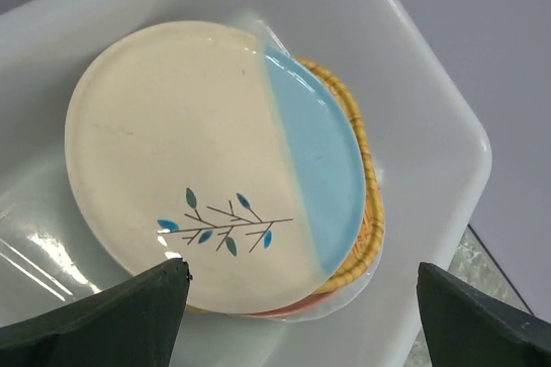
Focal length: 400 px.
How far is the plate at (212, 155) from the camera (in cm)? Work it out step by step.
True size ~ 20.7 cm
Edges: (73, 91), (354, 241)
Size in the image = sqrt((354 - 73)**2 + (241 - 91)**2) = 319 px
Distance = focal length * true size / size in the image = 400 * 20.7 / 319 = 26.0 cm
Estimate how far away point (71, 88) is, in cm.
24.7
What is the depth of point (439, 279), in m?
0.12
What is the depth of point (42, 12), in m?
0.19
